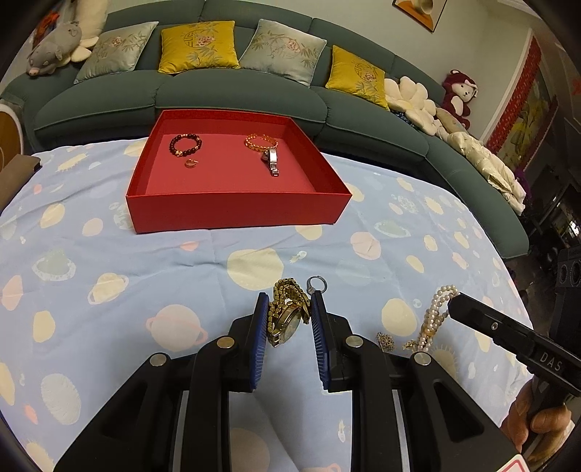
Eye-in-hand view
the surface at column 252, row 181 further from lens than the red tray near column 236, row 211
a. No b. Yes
b
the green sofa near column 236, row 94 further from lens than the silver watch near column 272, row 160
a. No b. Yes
b
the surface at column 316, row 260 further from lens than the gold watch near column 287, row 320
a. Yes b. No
a
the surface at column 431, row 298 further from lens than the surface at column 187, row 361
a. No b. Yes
b
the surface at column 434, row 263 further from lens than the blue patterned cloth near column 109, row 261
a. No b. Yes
b
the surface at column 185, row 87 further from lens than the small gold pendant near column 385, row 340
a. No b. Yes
b
